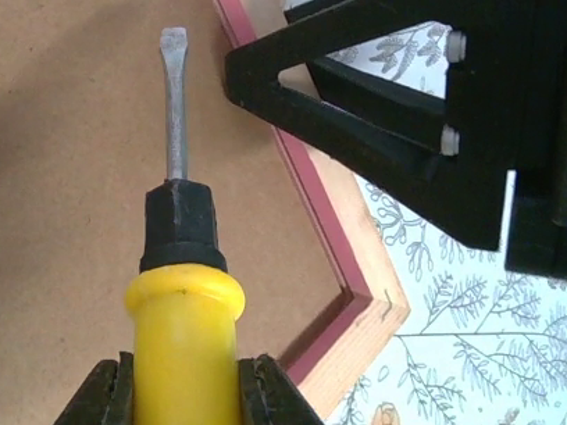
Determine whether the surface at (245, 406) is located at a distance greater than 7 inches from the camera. No.
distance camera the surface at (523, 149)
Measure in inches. Roughly 5.4 inches.
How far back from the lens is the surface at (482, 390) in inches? About 10.9 inches.
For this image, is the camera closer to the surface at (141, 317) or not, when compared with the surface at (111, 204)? Yes.
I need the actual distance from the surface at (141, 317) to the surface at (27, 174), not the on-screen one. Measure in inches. Approximately 2.5 inches.
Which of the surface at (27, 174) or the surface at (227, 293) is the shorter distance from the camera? The surface at (227, 293) is nearer the lens.
